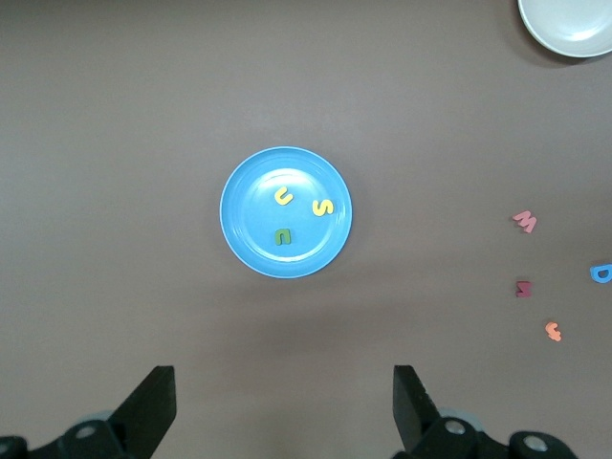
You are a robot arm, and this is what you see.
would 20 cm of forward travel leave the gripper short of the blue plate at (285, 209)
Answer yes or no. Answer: yes
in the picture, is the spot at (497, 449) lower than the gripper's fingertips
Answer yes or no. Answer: yes
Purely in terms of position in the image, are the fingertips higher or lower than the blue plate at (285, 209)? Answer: lower
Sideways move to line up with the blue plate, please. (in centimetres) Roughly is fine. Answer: 3 cm left
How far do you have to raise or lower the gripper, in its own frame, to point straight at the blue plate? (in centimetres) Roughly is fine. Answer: 6 cm up
